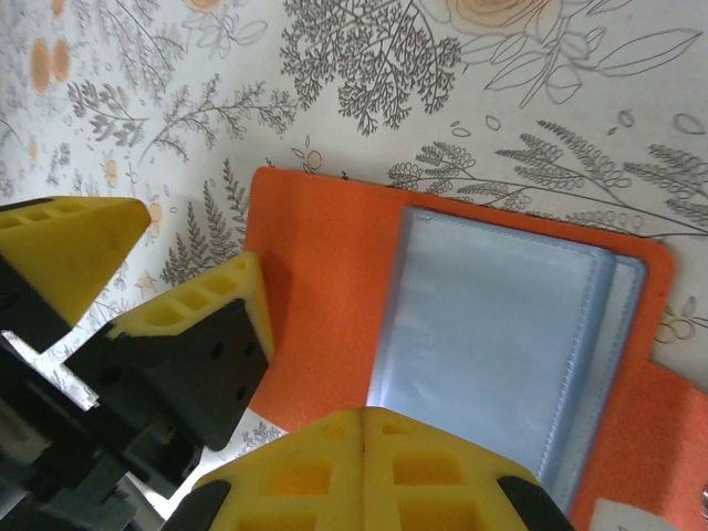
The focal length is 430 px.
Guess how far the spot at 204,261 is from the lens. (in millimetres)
224 mm.
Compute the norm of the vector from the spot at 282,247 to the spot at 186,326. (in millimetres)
60 mm.
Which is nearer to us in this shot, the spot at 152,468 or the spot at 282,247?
The spot at 152,468.
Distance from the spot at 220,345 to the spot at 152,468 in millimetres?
42 mm.
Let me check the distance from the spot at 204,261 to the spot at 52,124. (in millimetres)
213 mm.
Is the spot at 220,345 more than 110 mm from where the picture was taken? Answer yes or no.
Yes.
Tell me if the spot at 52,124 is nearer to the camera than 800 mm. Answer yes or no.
Yes.
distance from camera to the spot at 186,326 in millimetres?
127 mm.
